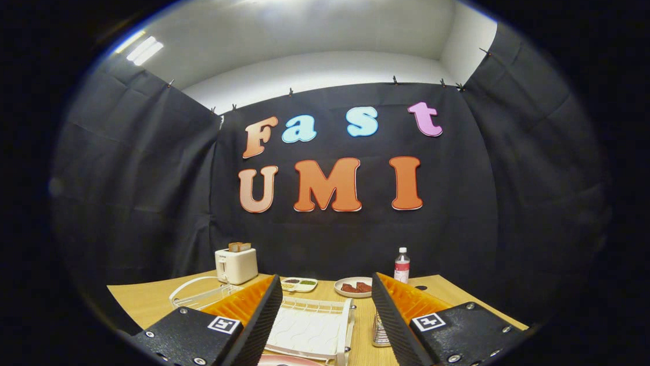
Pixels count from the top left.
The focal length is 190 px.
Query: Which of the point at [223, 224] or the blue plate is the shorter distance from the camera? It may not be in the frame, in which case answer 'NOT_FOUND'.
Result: NOT_FOUND
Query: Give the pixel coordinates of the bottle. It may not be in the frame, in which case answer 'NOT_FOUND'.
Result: [402, 266]
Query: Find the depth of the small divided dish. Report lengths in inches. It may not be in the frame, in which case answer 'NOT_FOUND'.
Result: 25.6 inches.
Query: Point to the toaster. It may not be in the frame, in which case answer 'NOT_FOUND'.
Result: [236, 265]
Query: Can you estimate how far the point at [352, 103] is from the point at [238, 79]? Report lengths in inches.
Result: 50.2 inches.
